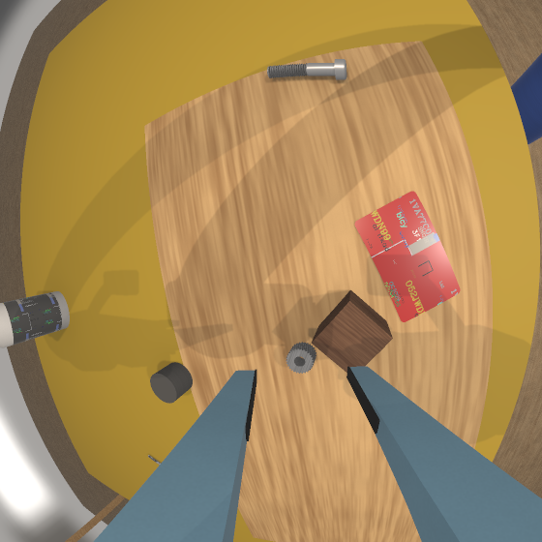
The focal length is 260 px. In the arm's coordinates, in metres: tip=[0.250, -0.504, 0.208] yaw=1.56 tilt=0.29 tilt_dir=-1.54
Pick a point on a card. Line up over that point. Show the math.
Card: pixel (408, 255)
Going straight down, the gripper lands at: (329, 307)
Offset right in the image ≈ 0.060 m
Offset up in the image ≈ 0.041 m
Image right, in the arm's axes = (cos(yaw), sin(yaw)) = (cos(1.56), sin(1.56)) = (0.011, 1.000)
Image up, in the arm's axes = (-sin(yaw), cos(yaw)) = (-1.000, 0.011)
Move = offset right * image right + offset up * image up = 0.060 * (0.011, 1.000) + 0.041 * (-1.000, 0.011) = (-0.040, 0.060) m
New position = tip + move = (0.250, -0.504) + (-0.040, 0.060) = (0.210, -0.444) m
Length of the move = sqrt((-0.040)^2 + 0.060^2) = 0.072 m
Already lined up (within 0.02 m)? 0.072 >= 0.02, so no
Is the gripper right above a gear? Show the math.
Gear: pixel (299, 362)
Going straight down, the gripper lands at: (329, 307)
Offset right in the image ≈ -0.023 m
Offset up in the image ≈ -0.045 m
Image right, in the arm's axes = (cos(yaw), sin(yaw)) = (cos(1.56), sin(1.56)) = (0.011, 1.000)
Image up, in the arm's axes = (-sin(yaw), cos(yaw)) = (-1.000, 0.011)
Move = offset right * image right + offset up * image up = -0.023 * (0.011, 1.000) + (-0.045) * (-1.000, 0.011) = (0.045, -0.023) m
New position = tip + move = (0.250, -0.504) + (0.045, -0.023) = (0.295, -0.527) m
Length of the move = sqrt(0.045^2 + (-0.023)^2) = 0.051 m
Lined up (within 0.02 m)? 0.051 >= 0.02, so no
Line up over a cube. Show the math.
Cube: pixel (352, 333)
Going straight down, the gripper lands at: (329, 307)
Offset right in the image ≈ 0.018 m
Offset up in the image ≈ -0.007 m
Image right, in the arm's axes = (cos(yaw), sin(yaw)) = (cos(1.56), sin(1.56)) = (0.011, 1.000)
Image up, in the arm's axes = (-sin(yaw), cos(yaw)) = (-1.000, 0.011)
Move = offset right * image right + offset up * image up = 0.018 * (0.011, 1.000) + (-0.007) * (-1.000, 0.011) = (0.007, 0.018) m
New position = tip + move = (0.250, -0.504) + (0.007, 0.018) = (0.257, -0.486) m
Length of the move = sqrt(0.007^2 + 0.018^2) = 0.019 m
Already lined up (within 0.02 m)? 0.019 < 0.02, so yes
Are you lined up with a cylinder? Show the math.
Cylinder: pixel (171, 382)
Going straight down, the gripper lands at: (329, 307)
Offset right in the image ≈ -0.139 m
Offset up in the image ≈ -0.078 m
Image right, in the arm's axes = (cos(yaw), sin(yaw)) = (cos(1.56), sin(1.56)) = (0.011, 1.000)
Image up, in the arm's axes = (-sin(yaw), cos(yaw)) = (-1.000, 0.011)
Move = offset right * image right + offset up * image up = -0.139 * (0.011, 1.000) + (-0.078) * (-1.000, 0.011) = (0.076, -0.140) m
New position = tip + move = (0.250, -0.504) + (0.076, -0.140) = (0.326, -0.644) m
Length of the move = sqrt(0.076^2 + (-0.140)^2) = 0.159 m
Lined up (within 0.02 m)? 0.159 >= 0.02, so no
